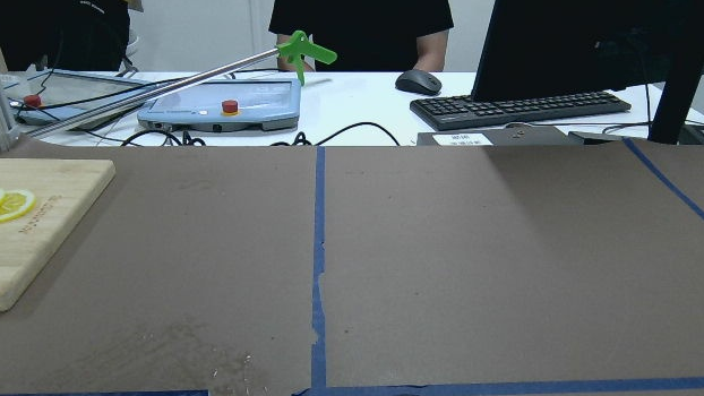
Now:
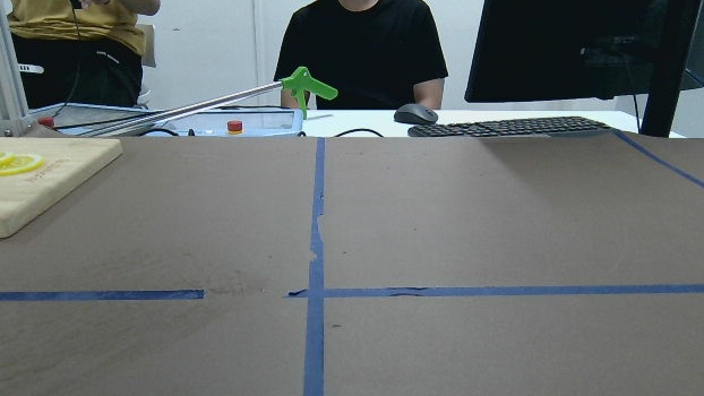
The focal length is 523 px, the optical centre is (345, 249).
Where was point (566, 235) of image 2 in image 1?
[568, 303]
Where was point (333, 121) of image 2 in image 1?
[332, 88]
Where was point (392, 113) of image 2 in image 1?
[393, 79]
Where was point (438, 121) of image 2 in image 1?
[441, 91]
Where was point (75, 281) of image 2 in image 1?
[80, 376]
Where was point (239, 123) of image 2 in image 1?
[235, 104]
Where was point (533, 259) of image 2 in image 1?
[534, 340]
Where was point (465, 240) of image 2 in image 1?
[467, 311]
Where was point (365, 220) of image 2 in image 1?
[366, 280]
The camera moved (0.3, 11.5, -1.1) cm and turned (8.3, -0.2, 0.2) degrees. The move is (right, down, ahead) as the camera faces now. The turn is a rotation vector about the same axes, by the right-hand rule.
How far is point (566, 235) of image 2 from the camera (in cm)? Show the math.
Same point in image 1: (568, 303)
Lens distortion: small
Without the rotation = (568, 303) rotated by (-8.3, 0.2, -0.2) degrees = (576, 381)
Disparity in y = 381 - 235 = 146 px
Pixels from centre = 381 - 249 = 132 px
Depth = (focal length * move down - pixels from centre * move ahead) / disparity = (523 * 11.5 - 132 * (-1.1)) / 146 = (6014.5 - (-145.2)) / 146 = 6159.7 / 146 = 42.2 cm
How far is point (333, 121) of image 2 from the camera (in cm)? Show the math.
Same point in image 1: (332, 88)
Lens distortion: small
Without the rotation = (332, 88) rotated by (-8.3, 0.2, -0.2) degrees = (334, 168)
Disparity in y = 168 - 121 = 47 px
Pixels from centre = 168 - 249 = -81 px
Depth = (focal length * move down - pixels from centre * move ahead) / disparity = (523 * 11.5 - (-81) * (-1.1)) / 47 = (6014.5 - 89.1) / 47 = 5925.4 / 47 = 126.1 cm
